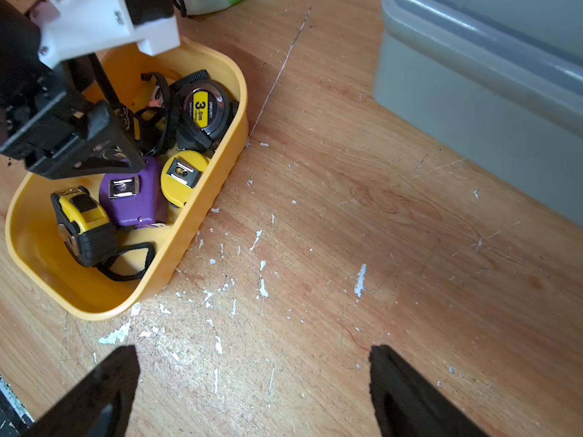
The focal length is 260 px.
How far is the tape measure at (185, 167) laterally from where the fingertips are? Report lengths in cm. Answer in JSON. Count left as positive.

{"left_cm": 7.1}

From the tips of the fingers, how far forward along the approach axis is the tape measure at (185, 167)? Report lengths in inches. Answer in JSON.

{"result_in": 7.5}

